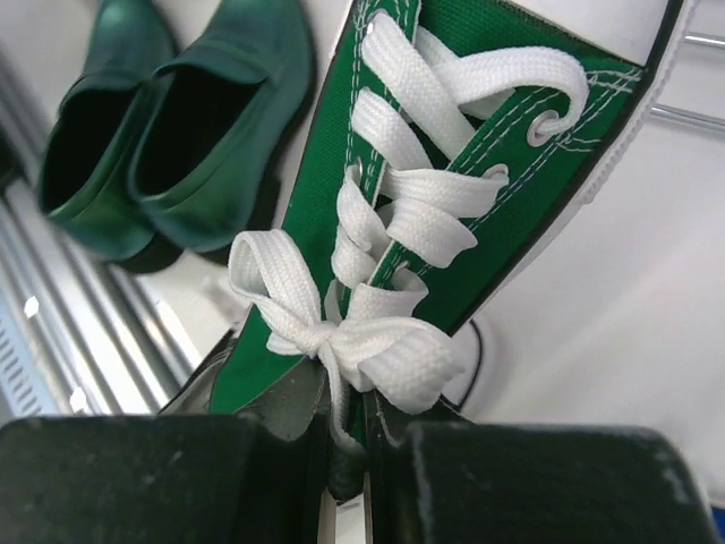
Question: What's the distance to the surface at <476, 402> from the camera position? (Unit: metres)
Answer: 0.316 metres or so.

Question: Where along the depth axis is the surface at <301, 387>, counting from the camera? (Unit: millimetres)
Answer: Close to 93 millimetres.

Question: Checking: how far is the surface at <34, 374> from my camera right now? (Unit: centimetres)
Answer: Approximately 39.5 centimetres.

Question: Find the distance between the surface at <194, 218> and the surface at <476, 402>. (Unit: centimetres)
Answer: 23.8 centimetres or so.

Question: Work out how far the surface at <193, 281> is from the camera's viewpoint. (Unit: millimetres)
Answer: It's about 386 millimetres away.

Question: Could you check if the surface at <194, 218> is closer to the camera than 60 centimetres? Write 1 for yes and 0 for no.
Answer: 1

